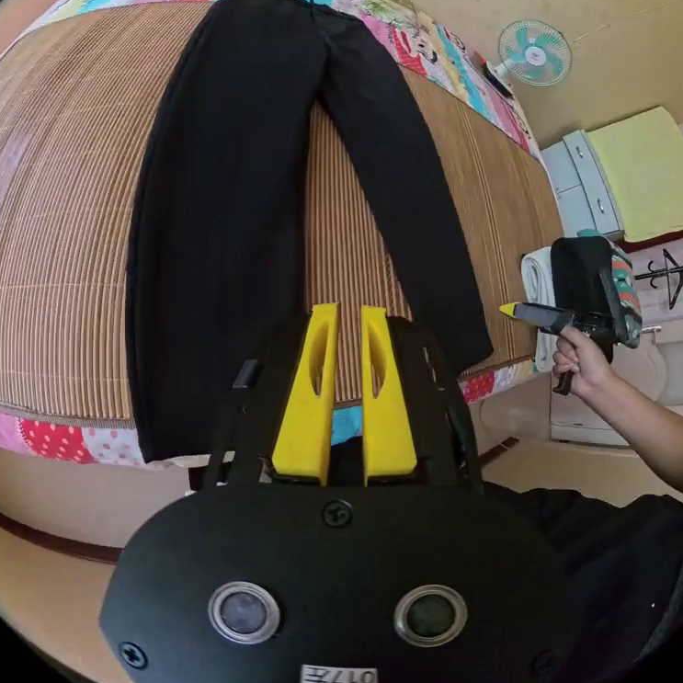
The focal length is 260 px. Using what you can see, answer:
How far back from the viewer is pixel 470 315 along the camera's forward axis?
0.426 metres

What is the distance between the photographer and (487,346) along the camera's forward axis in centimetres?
44.5

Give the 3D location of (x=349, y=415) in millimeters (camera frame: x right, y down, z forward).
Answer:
(10, 91, 308)

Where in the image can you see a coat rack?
(681,271)

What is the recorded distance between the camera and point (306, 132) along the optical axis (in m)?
0.298

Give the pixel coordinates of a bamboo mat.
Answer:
(42, 231)

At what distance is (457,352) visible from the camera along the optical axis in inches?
15.92

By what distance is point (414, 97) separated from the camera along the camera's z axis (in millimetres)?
435

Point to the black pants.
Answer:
[226,211]

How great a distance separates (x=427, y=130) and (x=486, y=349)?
479mm

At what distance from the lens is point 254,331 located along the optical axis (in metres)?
0.270

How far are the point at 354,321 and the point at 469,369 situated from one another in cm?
24.8

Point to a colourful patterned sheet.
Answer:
[51,439]

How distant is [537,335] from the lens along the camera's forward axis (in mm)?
563

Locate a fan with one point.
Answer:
(534,52)

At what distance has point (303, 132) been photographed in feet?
0.957

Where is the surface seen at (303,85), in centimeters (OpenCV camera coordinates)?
(-6.8, -41.0, 28.0)
